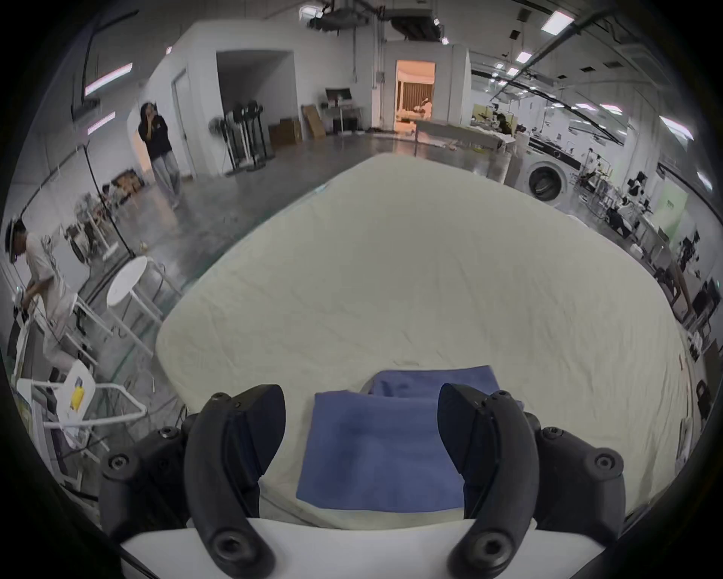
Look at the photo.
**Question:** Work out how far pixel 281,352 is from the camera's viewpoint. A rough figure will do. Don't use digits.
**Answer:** Twenty-six centimetres

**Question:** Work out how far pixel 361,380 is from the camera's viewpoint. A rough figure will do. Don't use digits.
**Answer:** Twenty-five centimetres

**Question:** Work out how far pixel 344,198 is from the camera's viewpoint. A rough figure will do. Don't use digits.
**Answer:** Fifty-six centimetres

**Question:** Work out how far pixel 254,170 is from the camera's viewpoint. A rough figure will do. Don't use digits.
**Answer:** Two hundred seventy-seven centimetres

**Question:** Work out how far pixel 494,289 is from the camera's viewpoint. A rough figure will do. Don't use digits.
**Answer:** Thirty-five centimetres

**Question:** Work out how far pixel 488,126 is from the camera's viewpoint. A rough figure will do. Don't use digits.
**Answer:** Four hundred fourteen centimetres

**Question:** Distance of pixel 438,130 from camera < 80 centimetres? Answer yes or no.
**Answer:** No

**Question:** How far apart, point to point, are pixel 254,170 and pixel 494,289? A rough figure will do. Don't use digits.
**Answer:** Three hundred sixty-five centimetres

